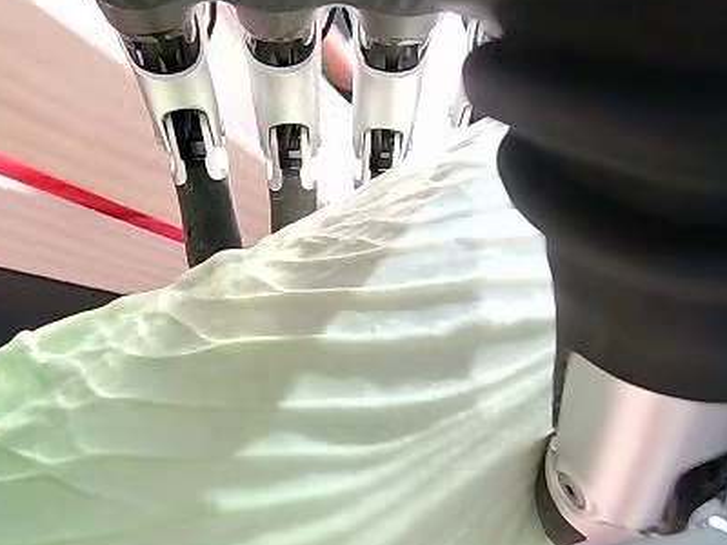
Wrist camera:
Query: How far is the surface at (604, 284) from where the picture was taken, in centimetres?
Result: Around 6.9 centimetres
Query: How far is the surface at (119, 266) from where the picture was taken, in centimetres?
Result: Around 36.5 centimetres
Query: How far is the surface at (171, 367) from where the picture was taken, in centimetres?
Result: Around 10.1 centimetres
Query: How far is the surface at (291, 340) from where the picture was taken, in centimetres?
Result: Around 10.5 centimetres
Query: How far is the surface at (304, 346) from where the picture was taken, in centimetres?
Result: Around 10.5 centimetres
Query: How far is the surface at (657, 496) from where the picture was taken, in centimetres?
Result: Around 8.6 centimetres
